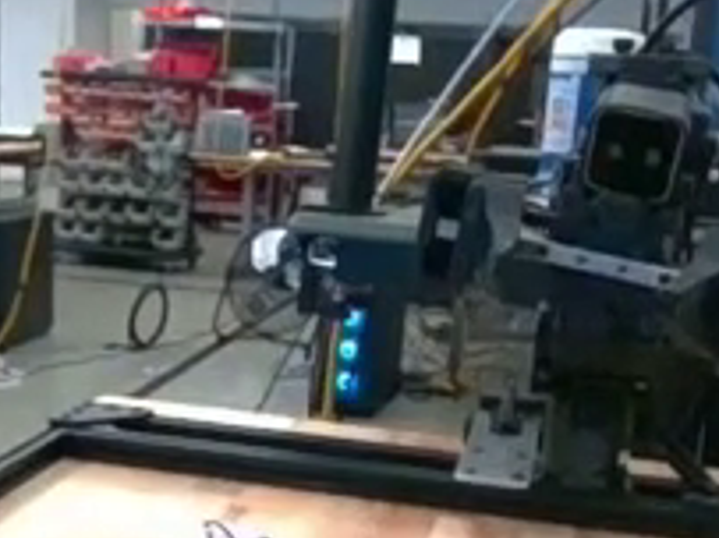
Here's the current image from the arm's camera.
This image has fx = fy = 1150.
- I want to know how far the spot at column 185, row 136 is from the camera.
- About 7.7 ft from the camera.
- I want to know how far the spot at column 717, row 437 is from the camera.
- About 2.4 ft from the camera.
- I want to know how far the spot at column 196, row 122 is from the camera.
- About 7.8 ft from the camera.
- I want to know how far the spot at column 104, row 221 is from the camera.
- About 8.0 ft from the camera.
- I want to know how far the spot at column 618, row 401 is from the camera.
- About 2.0 ft from the camera.
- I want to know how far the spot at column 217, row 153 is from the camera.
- About 7.6 ft from the camera.
